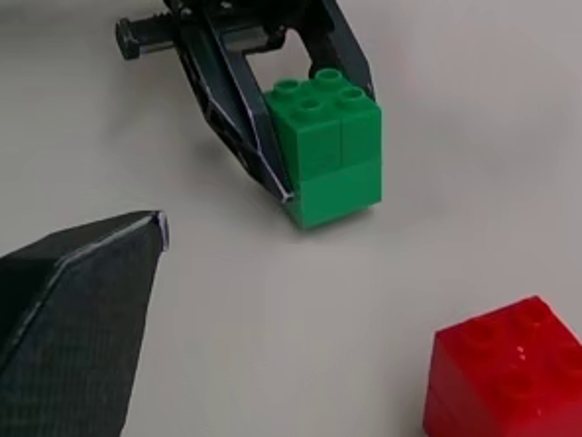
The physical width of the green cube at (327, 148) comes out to 3.3 cm.
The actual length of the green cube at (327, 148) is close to 5.0 cm.
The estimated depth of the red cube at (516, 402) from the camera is 16.8 cm.
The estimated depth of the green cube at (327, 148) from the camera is 25.0 cm.
